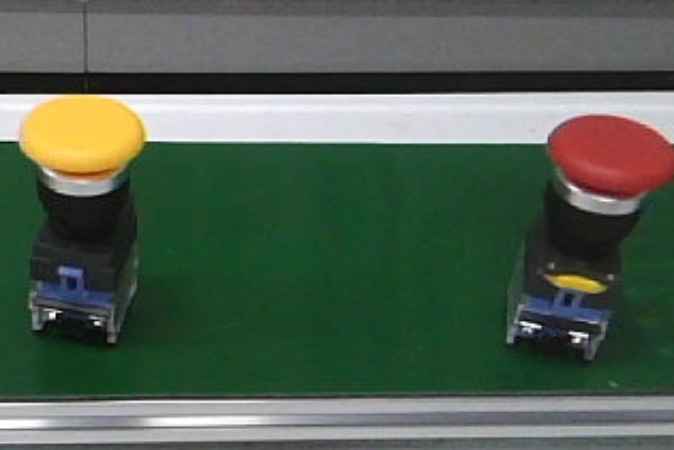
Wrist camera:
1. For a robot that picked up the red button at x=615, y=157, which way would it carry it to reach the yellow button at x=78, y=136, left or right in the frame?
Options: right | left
left
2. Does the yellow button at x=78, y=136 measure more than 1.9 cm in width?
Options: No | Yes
Yes
